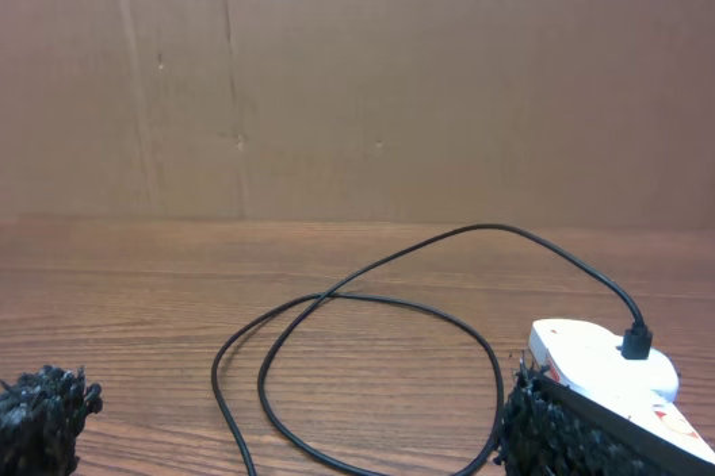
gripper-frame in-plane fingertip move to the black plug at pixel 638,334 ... right by 21.3 cm and down by 10.2 cm
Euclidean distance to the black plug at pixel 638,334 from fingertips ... 28.1 cm
